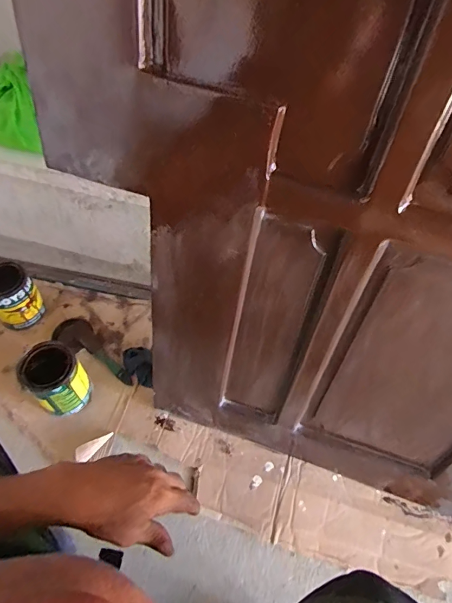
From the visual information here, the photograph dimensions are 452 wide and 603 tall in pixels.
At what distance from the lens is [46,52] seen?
16.54 inches

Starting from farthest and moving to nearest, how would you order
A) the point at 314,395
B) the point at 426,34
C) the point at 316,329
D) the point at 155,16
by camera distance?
the point at 314,395 > the point at 316,329 > the point at 155,16 > the point at 426,34

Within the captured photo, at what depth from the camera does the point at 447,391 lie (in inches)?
21.97

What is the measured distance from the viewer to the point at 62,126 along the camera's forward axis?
0.467 meters

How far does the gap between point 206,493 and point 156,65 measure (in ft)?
2.280

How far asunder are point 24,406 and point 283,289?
0.645 meters

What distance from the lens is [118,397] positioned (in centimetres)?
87.3

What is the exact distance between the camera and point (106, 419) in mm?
852

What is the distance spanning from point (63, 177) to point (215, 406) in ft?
1.885

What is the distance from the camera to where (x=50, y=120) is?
46.3 centimetres

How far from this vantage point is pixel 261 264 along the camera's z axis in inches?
20.12

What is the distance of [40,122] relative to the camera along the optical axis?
18.27 inches

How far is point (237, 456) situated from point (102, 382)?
0.335m

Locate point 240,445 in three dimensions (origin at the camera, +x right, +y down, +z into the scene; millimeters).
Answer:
(30, 293, 823)

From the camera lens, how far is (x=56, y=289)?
104.1 centimetres

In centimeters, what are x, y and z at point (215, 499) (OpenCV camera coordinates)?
(-1.9, 36.9, 75.6)

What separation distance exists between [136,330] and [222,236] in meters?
0.538

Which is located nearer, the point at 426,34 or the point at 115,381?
the point at 426,34

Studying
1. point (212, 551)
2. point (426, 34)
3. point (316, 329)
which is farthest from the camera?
point (212, 551)

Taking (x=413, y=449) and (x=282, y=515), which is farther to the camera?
(x=282, y=515)

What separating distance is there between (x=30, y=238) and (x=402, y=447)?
1.021 m

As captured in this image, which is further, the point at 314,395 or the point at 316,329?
the point at 314,395

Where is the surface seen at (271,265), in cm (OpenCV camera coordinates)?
(5.7, -4.5, 50.9)
